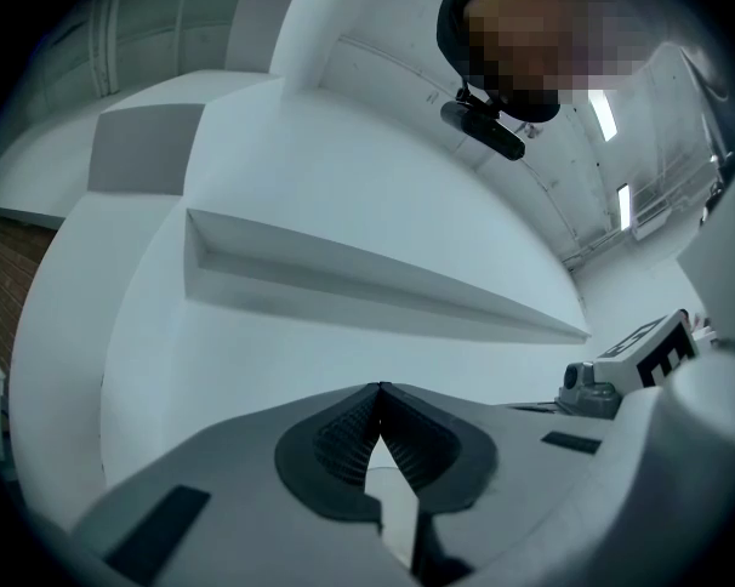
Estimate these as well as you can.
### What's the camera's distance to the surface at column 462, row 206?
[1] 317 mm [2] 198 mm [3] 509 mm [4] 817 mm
[4]

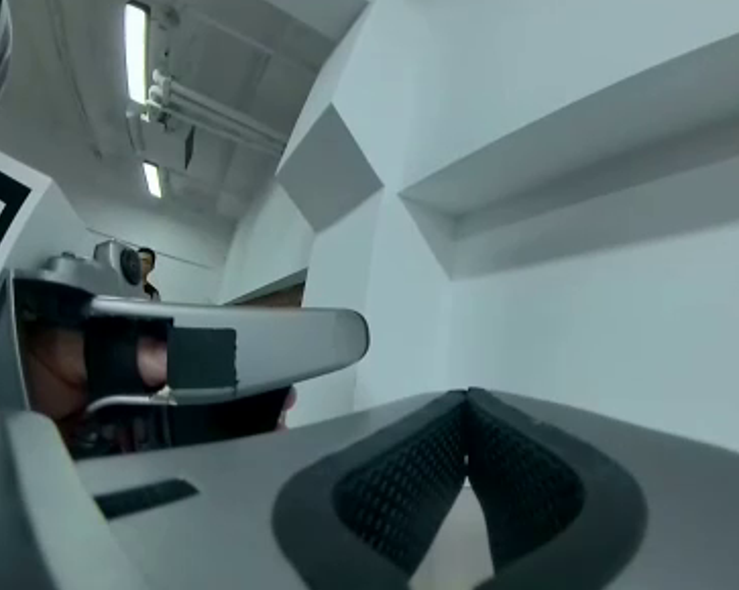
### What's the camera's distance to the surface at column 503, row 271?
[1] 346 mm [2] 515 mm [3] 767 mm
[2]

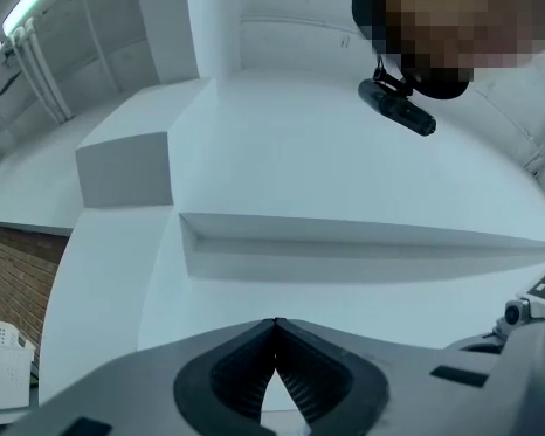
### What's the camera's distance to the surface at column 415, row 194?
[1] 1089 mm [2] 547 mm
[2]

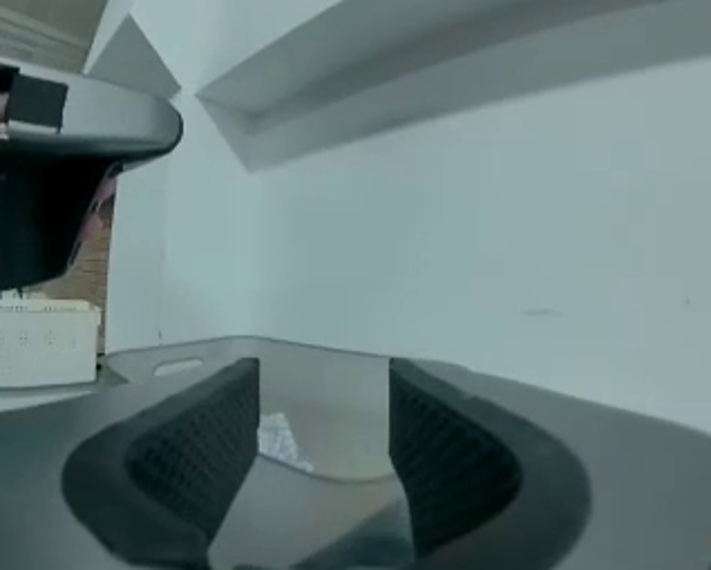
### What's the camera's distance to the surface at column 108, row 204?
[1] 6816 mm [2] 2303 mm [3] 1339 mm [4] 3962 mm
[3]

